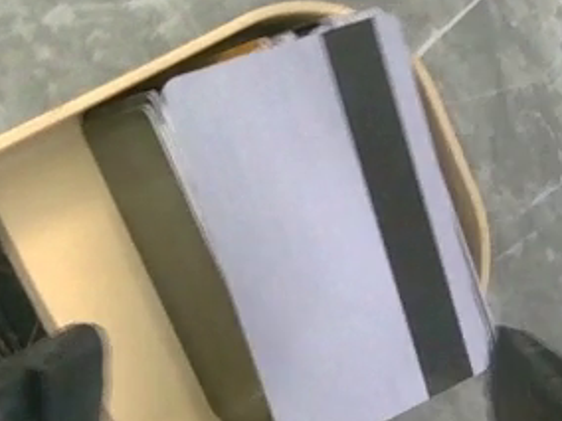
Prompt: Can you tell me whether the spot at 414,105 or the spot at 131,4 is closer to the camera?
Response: the spot at 414,105

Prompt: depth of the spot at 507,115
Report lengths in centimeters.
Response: approximately 27.2 centimeters

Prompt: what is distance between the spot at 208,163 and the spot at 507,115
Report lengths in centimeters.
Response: approximately 13.2 centimeters

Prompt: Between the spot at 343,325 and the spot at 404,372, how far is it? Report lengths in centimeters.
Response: approximately 1.9 centimeters

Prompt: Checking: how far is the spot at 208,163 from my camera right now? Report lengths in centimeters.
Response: approximately 17.4 centimeters

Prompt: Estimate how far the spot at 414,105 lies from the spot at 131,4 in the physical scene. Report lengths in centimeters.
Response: approximately 8.2 centimeters

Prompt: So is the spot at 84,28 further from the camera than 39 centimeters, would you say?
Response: nope

